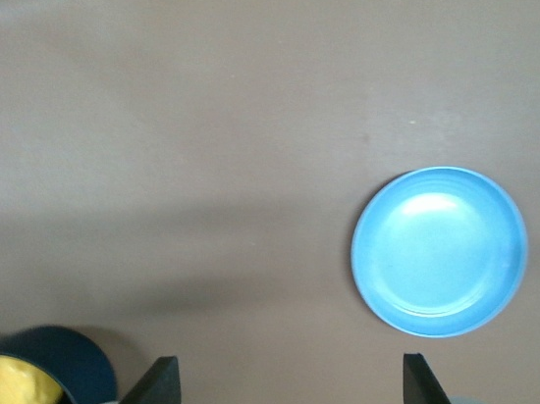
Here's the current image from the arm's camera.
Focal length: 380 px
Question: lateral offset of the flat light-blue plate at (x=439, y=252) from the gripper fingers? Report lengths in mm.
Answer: right: 156 mm

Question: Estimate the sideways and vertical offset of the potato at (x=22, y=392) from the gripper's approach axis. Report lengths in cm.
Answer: left: 30.4 cm, then down: 15.0 cm

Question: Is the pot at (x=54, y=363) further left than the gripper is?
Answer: yes

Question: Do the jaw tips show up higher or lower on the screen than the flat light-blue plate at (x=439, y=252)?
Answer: lower

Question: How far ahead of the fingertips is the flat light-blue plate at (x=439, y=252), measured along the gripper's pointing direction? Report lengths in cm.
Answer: about 27.7 cm

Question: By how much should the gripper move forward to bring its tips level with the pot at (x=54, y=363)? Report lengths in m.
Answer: about 0.218 m

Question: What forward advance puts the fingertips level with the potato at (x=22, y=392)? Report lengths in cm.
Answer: about 22.9 cm

